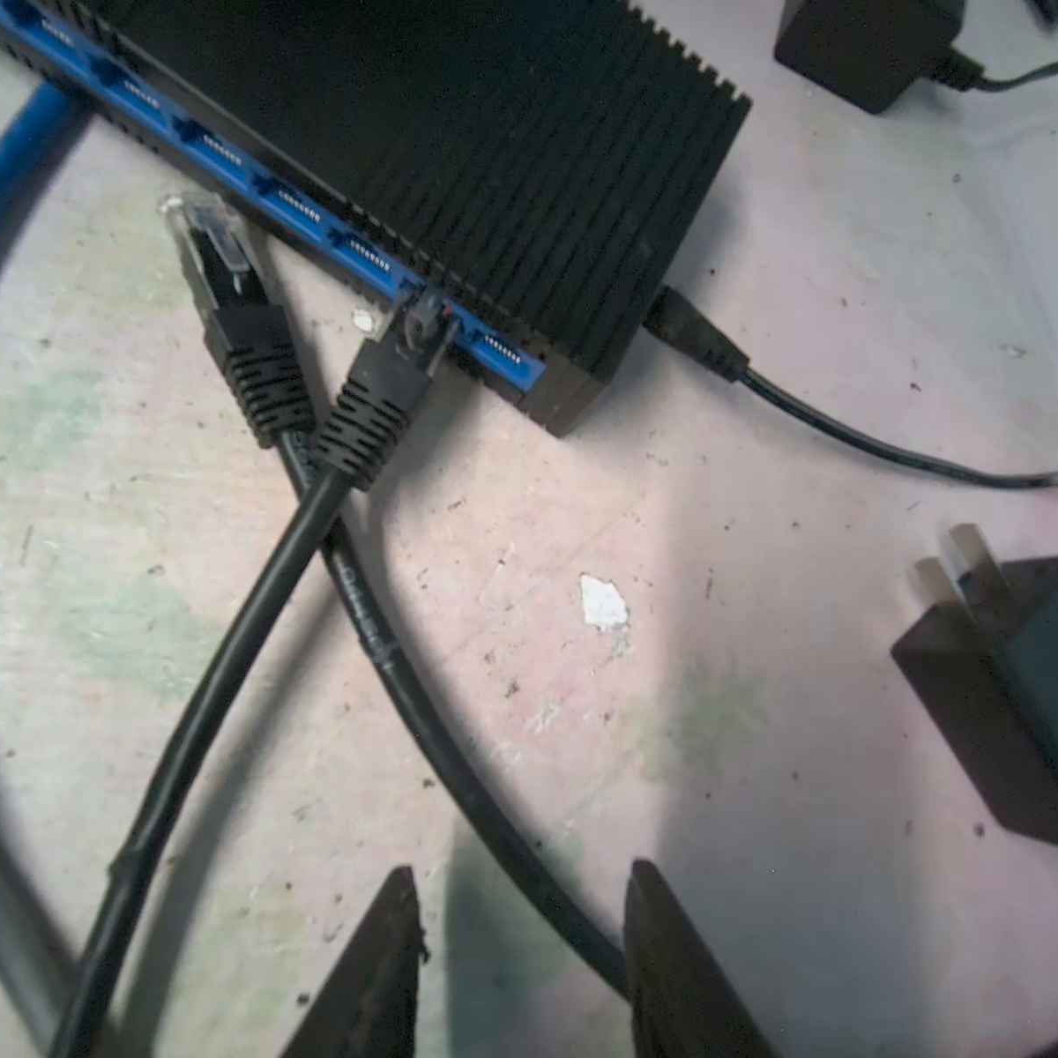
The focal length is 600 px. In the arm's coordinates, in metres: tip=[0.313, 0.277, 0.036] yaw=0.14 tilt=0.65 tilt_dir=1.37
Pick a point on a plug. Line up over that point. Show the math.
Plug: at (1037, 685)
Going straight down, the gripper lands at: (483, 855)
Error right in the picture ≈ 0.107 m
Error up in the picture ≈ 0.028 m
Picture right, in the arm's axes = (cos(yaw), sin(yaw)) = (cos(0.14), sin(0.14)) = (0.990, 0.140)
Picture up, in the arm's axes = (-sin(yaw), cos(yaw)) = (-0.140, 0.990)
Move = error right · picture right + error up · picture up = 0.107 · (0.990, 0.140) + 0.028 · (-0.140, 0.990) = (0.102, 0.043) m
Goal = tip + move = (0.313, 0.277) + (0.102, 0.043) = (0.415, 0.320) m
Length of the move = √(0.102² + 0.043²) = 0.111 m
Lined up before the move (within 0.02 m)? 0.111 ≥ 0.02, so no
